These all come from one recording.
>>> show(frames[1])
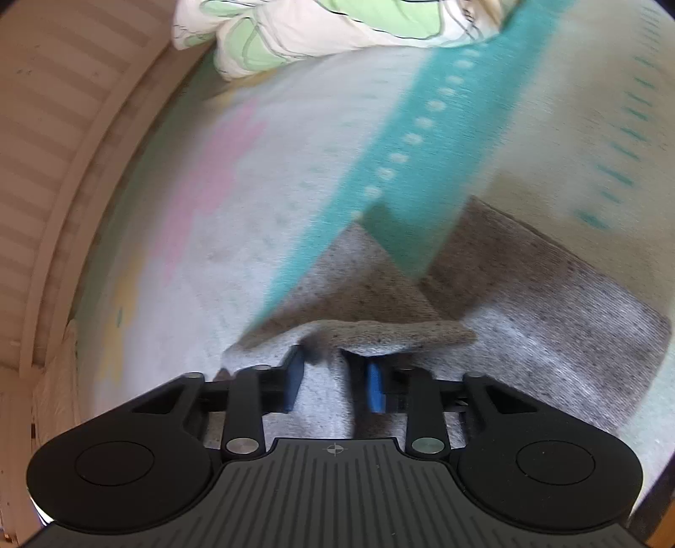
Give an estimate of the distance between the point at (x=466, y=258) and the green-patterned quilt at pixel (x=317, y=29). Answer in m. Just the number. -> 0.293
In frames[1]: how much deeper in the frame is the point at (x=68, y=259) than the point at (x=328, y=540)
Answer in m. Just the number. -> 0.885
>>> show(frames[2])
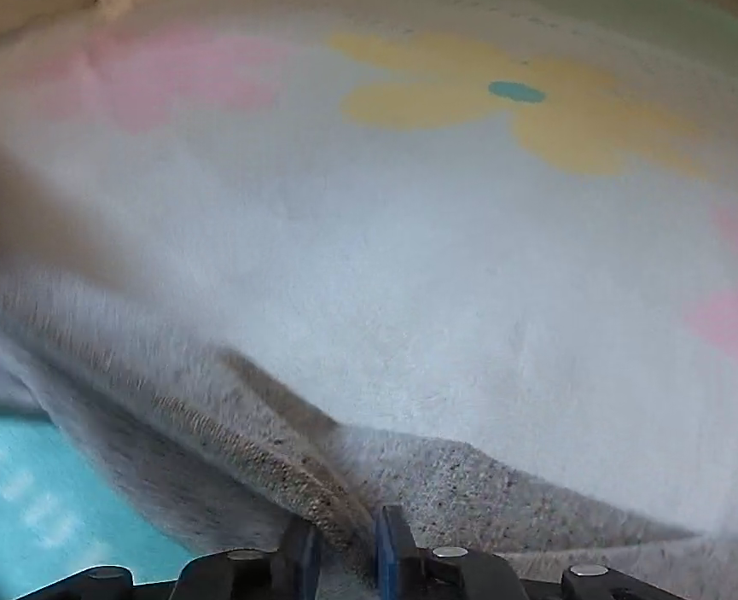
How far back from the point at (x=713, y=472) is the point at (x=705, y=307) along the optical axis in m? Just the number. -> 0.090
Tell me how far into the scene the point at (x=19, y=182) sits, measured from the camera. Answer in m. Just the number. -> 0.404
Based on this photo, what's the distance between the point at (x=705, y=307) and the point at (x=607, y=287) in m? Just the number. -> 0.062
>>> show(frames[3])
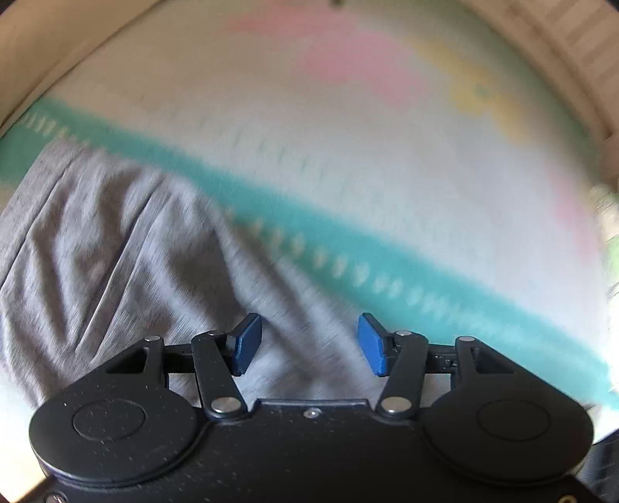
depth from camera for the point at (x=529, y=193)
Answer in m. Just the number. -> 0.285
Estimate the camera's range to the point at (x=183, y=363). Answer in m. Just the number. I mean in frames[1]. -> 0.305
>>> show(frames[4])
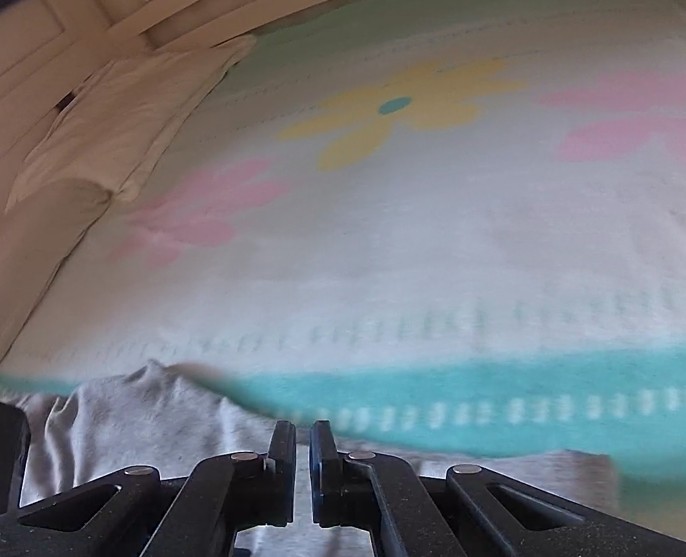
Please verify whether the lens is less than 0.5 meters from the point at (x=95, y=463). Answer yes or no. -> yes
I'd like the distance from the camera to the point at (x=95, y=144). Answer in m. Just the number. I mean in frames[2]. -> 0.443
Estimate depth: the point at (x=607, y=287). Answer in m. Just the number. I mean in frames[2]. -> 0.341
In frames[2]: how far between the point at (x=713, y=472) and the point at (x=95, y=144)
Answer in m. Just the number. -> 0.454
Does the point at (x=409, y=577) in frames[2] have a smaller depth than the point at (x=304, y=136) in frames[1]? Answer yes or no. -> yes
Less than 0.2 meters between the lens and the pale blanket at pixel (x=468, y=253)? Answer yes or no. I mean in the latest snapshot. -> no
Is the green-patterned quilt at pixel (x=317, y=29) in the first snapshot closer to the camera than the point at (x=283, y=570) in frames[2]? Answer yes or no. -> no
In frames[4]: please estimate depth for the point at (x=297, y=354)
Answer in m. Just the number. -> 0.388
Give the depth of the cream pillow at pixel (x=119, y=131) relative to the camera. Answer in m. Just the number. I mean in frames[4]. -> 0.909
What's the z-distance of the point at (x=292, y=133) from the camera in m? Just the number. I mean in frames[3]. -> 0.184
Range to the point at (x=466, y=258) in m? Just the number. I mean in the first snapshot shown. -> 0.150
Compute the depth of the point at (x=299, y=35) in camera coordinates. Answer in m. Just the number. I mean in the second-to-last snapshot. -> 0.226
